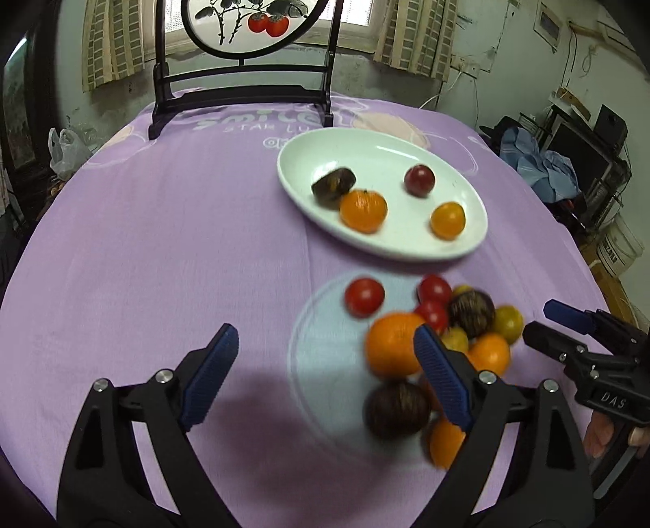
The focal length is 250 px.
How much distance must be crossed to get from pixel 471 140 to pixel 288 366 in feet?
2.008

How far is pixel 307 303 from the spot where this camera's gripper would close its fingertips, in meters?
0.057

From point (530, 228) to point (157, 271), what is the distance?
49.4cm

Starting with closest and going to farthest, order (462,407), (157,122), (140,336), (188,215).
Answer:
(462,407), (140,336), (188,215), (157,122)

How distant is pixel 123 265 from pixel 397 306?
0.813 feet

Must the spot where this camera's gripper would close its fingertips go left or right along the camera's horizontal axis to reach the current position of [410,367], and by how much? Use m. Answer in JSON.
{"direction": "right", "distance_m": 0.052}

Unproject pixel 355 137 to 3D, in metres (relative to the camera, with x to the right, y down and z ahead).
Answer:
(0.046, -0.179, 0.339)

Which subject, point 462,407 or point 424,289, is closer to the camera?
point 462,407

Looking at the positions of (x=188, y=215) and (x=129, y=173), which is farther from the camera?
(x=129, y=173)

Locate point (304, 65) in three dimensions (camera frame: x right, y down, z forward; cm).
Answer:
(-3.8, -36.6, 36.9)

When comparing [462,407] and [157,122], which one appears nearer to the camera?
[462,407]

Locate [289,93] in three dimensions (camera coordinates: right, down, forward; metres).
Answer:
(-0.071, -0.327, 0.414)

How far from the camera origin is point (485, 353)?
0.466 feet

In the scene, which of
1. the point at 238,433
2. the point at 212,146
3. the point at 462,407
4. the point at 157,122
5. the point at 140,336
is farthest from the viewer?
the point at 157,122

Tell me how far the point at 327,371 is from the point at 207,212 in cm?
18.8

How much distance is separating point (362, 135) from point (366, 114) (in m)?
0.166

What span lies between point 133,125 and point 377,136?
0.504 metres

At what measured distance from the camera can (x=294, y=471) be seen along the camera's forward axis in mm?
107

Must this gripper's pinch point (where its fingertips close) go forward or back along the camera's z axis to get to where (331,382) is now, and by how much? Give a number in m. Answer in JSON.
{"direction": "forward", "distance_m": 0.020}

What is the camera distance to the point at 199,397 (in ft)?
0.220

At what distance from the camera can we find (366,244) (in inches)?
7.54

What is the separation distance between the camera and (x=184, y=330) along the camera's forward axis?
15.5 cm

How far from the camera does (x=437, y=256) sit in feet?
0.617

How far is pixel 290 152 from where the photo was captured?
0.893ft

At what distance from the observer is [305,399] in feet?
0.462

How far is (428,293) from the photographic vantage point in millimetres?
185

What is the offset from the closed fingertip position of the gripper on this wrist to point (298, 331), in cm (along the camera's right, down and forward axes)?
(-1.8, 1.7, 4.1)
